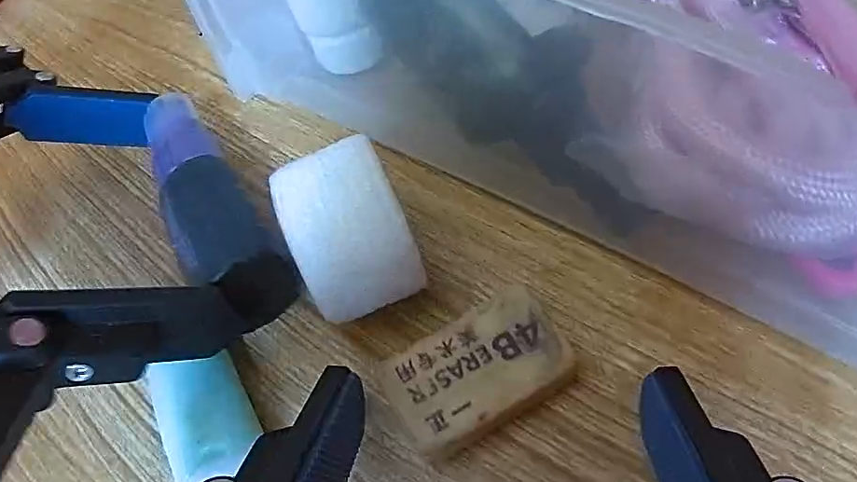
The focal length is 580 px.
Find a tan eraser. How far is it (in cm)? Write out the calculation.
Location: (481, 370)
Edge pixels: (400, 420), (553, 327)
Apparent size = sqrt((553 - 400)^2 + (420 - 327)^2) = 179 px
Physical size: about 3.8 cm
Distance = focal length * physical size / apparent size = 580 * 3.8 / 179 = 12.3 cm
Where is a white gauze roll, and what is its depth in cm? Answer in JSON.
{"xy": [350, 231], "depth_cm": 11.4}
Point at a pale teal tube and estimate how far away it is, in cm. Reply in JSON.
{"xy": [200, 420], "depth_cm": 11.1}
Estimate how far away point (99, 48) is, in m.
0.219
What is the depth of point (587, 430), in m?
0.121
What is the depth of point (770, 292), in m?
0.118
